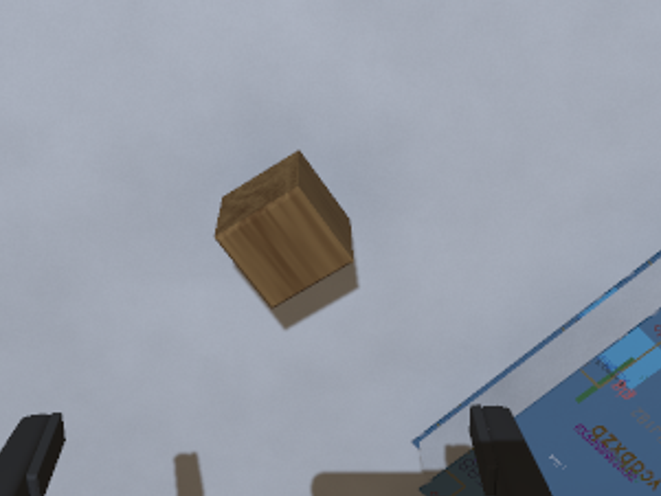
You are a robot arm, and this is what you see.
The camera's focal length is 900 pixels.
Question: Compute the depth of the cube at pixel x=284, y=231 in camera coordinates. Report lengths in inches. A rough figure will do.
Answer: 10 inches

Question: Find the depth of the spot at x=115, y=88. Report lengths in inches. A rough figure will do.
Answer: 10 inches

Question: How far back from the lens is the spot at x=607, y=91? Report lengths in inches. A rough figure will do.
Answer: 10 inches

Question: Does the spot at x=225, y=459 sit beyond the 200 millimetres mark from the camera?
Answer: yep

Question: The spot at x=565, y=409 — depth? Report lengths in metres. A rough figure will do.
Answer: 0.29 metres

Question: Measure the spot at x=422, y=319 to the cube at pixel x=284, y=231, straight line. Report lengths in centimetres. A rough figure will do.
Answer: 7 centimetres

